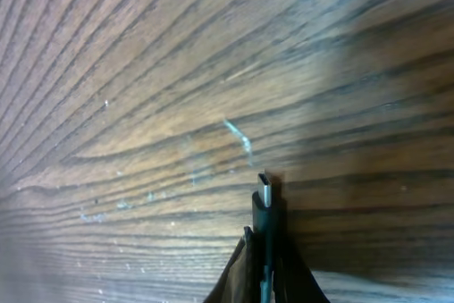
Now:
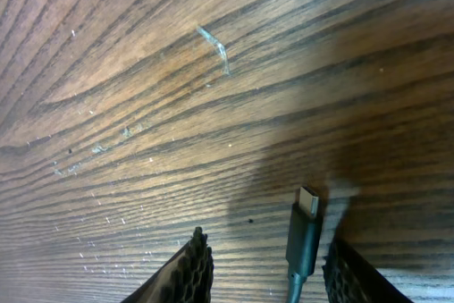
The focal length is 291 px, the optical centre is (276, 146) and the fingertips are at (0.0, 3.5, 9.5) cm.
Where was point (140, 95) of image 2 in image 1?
[166, 166]
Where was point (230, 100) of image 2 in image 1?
[252, 187]
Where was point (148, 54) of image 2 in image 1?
[176, 133]
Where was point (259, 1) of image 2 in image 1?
[285, 107]
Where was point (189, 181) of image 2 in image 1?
[208, 249]
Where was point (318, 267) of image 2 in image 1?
out of view
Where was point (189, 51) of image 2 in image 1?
[215, 138]
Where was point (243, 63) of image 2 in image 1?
[266, 157]
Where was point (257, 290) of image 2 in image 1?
out of view
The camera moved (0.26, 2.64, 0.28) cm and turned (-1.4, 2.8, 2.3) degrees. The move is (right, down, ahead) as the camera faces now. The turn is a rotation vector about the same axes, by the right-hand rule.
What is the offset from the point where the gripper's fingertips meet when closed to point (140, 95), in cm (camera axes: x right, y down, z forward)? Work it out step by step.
Match in image 1: (166, 166)
Lens distortion: small
Corrected for the turn = (166, 166) rotated by (1.4, -2.8, -2.3) degrees = (150, 164)
Shift in y = 164 - 95 = 69 px
Pixels from centre = 164 - 146 = 18 px
Depth = (focal length * move down - pixels from centre * move ahead) / shift = (291 * 2.64 - 18 * 0.28) / 69 = (768.24 - 5.04) / 69 = 763.2 / 69 = 11.1 cm
Right of the camera = (x - centre x) * depth / focal length = (140 - 276) * 11.1 / 291 = -5.2 cm
Down from the camera = (y - centre y) * depth / focal length = (95 - 146) * 11.1 / 291 = -1.9 cm
Offset = (right, down, depth) - fingertips = (-5.2, -1.9, 11.1) - (0.0, 3.5, 9.5) = (-5.2, -5.4, 1.6) cm
Between the fingers? no
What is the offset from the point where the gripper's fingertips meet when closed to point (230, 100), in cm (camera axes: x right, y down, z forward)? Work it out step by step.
Match in image 1: (252, 187)
Lens distortion: small
Corrected for the turn = (252, 187) rotated by (1.4, -2.8, -2.3) degrees = (239, 181)
Shift in y = 181 - 100 = 81 px
Pixels from centre = 181 - 146 = 35 px
Depth = (focal length * move down - pixels from centre * move ahead) / shift = (291 * 2.64 - 35 * 0.28) / 81 = (768.24 - 9.8) / 81 = 758.44 / 81 = 9.4 cm
Right of the camera = (x - centre x) * depth / focal length = (230 - 276) * 9.4 / 291 = -1.5 cm
Down from the camera = (y - centre y) * depth / focal length = (100 - 146) * 9.4 / 291 = -1.5 cm
Offset = (right, down, depth) - fingertips = (-1.5, -1.5, 9.4) - (0.0, 3.5, 9.5) = (-1.5, -5.0, -0.1) cm
Between the fingers? no
